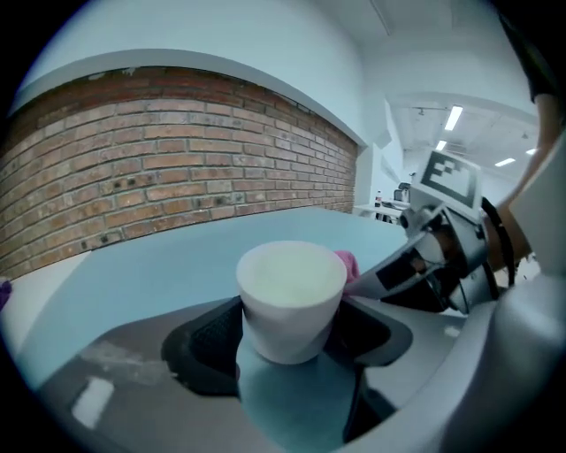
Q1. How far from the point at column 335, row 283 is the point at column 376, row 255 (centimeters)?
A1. About 26.9 centimeters apart.

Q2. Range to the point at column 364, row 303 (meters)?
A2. I'd estimate 0.085 meters.

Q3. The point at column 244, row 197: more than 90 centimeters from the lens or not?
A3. no

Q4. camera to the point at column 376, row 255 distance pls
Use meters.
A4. Approximately 0.288 meters.

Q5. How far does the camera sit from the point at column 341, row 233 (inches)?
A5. 17.0 inches or so.

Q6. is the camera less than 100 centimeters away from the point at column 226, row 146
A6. yes

